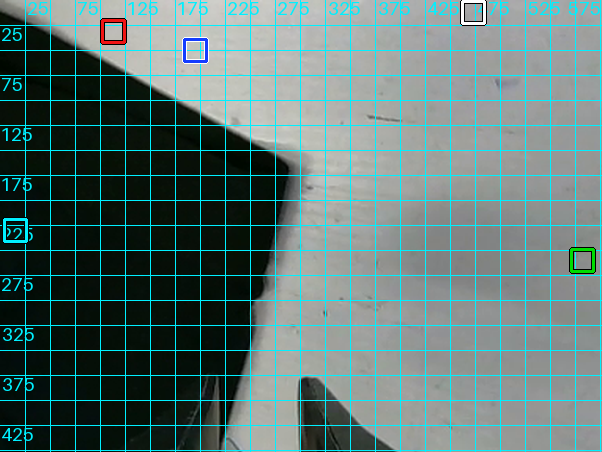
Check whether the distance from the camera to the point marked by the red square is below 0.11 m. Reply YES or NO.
NO
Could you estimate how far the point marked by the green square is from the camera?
around 0.167 m
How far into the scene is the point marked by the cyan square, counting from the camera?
around 0.249 m
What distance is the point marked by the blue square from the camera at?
around 0.195 m
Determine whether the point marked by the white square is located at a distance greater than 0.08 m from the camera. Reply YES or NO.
YES
